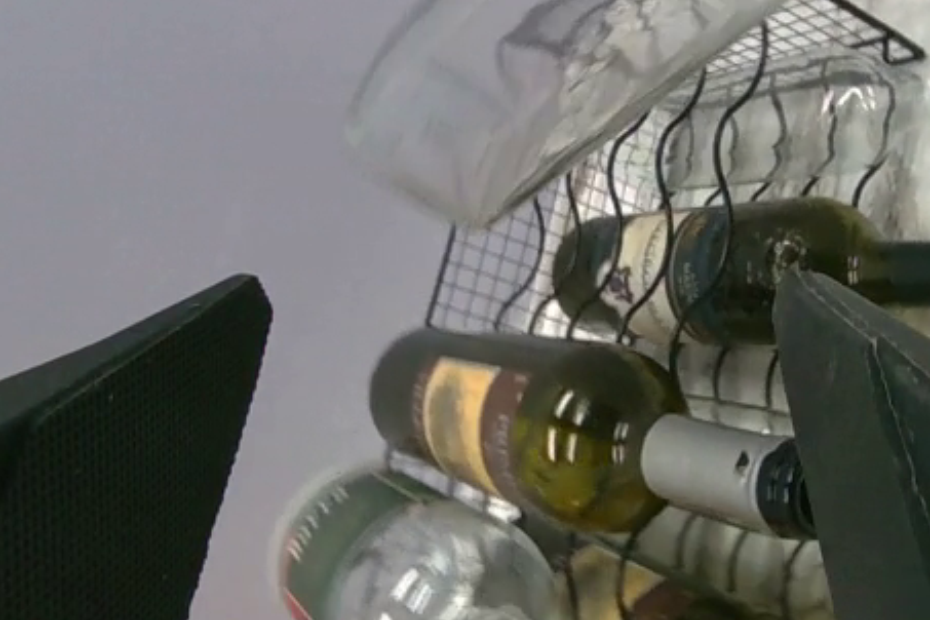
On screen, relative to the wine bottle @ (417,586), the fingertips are higher.
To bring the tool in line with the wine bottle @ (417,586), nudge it left.
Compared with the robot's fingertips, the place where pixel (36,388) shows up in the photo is lower.
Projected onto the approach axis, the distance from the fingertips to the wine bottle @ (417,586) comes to 22mm.
